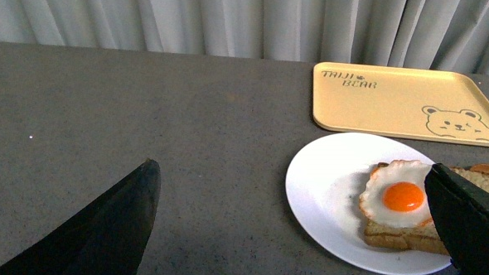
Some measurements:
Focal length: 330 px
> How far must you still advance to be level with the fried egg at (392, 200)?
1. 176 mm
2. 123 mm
1
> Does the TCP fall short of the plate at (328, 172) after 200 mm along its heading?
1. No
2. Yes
2
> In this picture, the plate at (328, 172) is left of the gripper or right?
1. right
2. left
1
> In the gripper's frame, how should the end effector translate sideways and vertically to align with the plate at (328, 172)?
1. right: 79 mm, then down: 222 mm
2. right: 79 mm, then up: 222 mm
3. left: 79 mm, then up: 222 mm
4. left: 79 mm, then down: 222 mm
1
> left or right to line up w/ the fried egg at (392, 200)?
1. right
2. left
1
